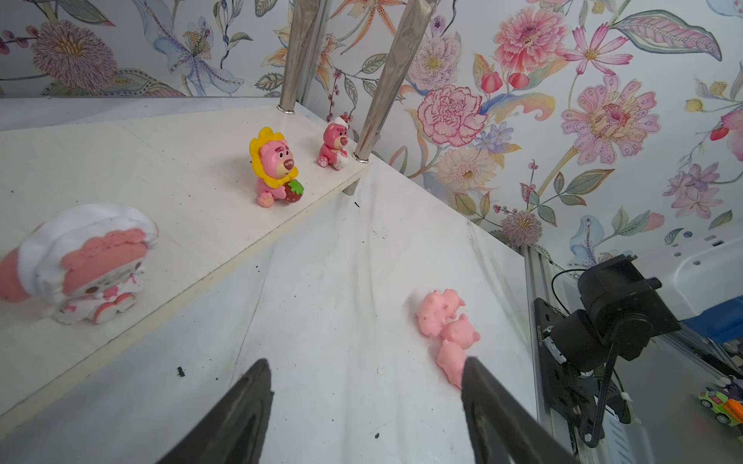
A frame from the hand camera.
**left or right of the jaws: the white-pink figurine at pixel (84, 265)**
Left.

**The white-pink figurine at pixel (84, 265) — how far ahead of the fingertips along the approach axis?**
3.6 centimetres.

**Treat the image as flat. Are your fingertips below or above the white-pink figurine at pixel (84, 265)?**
Below.

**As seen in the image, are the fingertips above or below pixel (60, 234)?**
Below.

